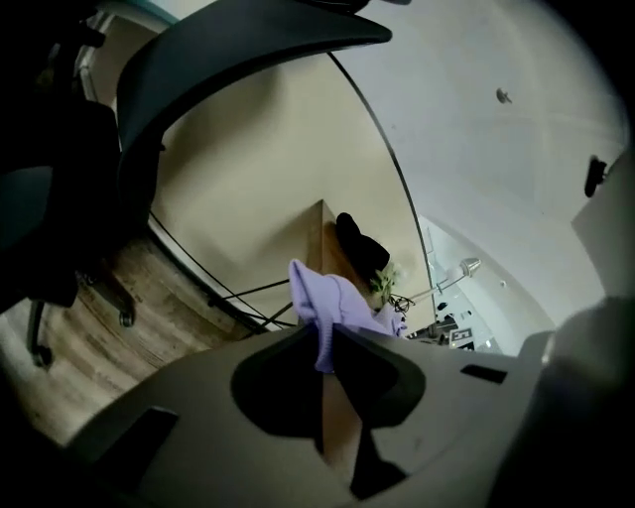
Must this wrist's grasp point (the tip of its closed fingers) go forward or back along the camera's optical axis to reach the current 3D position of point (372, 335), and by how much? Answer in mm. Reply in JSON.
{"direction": "back", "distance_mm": 28}

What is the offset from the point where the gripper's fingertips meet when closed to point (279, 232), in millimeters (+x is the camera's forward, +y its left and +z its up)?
(407, 156, 121)

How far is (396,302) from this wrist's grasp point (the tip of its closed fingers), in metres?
0.593

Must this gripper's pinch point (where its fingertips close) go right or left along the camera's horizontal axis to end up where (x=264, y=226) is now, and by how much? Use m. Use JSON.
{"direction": "left", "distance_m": 0.207}

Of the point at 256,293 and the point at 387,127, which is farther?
the point at 387,127

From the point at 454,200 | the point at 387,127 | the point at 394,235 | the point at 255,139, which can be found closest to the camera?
the point at 255,139

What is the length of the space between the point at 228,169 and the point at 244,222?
187 millimetres

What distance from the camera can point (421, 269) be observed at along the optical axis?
63.3 cm

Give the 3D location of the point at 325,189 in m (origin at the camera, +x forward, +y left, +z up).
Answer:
(0.443, -0.015, 0.195)

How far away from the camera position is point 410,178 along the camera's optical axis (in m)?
3.582

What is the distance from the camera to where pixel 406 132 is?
285.7 centimetres

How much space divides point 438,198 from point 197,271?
3.929m

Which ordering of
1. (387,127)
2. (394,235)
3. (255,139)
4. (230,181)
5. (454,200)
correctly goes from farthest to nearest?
(387,127) > (454,200) > (394,235) > (230,181) > (255,139)

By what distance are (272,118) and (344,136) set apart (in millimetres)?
213

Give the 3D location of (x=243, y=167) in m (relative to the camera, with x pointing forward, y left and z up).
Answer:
(0.394, 0.238, 0.260)

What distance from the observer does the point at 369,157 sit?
15.53 inches

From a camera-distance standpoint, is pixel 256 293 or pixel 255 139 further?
pixel 256 293

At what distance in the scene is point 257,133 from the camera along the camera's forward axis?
346 mm

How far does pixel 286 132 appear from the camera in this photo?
1.155 feet

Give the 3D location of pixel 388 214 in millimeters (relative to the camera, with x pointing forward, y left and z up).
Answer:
(491, -235, 130)

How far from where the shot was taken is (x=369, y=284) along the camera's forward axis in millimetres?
427

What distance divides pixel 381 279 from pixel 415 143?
4.347m

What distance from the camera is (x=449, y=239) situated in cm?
321.3

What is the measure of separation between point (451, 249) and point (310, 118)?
4.717m

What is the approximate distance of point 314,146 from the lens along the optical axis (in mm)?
377

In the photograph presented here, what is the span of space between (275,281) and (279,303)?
160 millimetres

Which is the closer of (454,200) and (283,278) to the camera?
(283,278)
